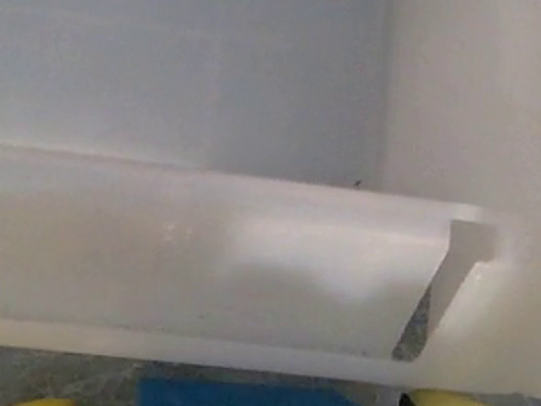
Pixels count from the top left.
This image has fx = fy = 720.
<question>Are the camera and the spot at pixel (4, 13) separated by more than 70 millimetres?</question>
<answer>yes</answer>
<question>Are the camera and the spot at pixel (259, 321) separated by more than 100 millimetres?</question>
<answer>no</answer>
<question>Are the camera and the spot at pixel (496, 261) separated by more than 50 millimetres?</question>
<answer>yes</answer>
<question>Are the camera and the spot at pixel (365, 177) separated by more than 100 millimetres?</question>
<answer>yes</answer>
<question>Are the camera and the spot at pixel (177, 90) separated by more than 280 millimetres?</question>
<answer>no</answer>
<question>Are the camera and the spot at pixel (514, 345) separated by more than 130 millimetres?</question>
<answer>no</answer>
